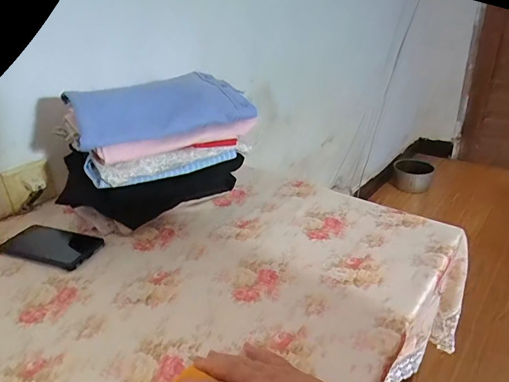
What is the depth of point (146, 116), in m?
0.648
